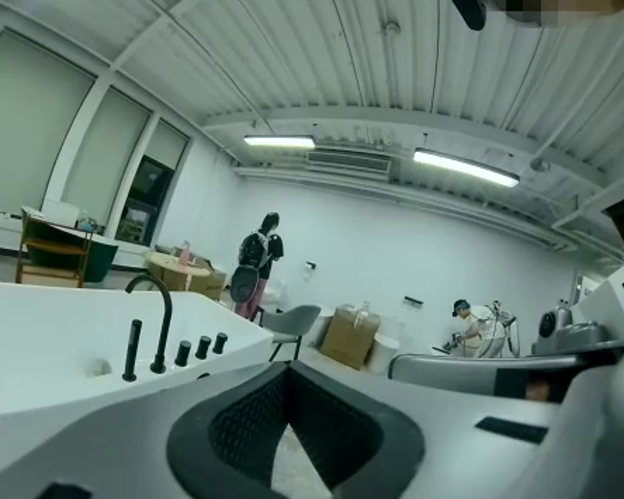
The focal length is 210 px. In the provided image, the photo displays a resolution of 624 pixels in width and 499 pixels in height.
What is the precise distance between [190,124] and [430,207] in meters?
4.230

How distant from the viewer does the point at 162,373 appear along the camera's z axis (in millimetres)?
509

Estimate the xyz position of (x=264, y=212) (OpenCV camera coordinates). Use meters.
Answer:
(-0.936, -0.746, 4.183)

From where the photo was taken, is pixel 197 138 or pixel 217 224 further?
pixel 217 224

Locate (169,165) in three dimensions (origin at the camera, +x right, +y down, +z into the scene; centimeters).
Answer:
(-240.3, -150.7, 306.0)

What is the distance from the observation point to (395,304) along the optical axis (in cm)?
323.3

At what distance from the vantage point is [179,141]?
3100 millimetres

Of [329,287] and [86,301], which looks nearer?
[86,301]

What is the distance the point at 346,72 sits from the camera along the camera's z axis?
1.747 meters

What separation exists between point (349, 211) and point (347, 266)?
950mm

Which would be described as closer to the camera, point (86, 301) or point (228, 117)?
point (86, 301)

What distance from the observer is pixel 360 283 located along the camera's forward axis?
3.438 metres

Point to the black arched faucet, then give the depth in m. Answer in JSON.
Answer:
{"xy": [167, 316], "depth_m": 0.543}

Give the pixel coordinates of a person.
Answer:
[255,262]

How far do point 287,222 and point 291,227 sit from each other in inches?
4.90

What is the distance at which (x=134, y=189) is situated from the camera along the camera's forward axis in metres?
2.600

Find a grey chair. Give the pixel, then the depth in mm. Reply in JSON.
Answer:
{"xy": [293, 323], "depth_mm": 1475}

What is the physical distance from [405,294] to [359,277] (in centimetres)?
77.9

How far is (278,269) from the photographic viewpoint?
12.704 ft

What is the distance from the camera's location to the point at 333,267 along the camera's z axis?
3.603m
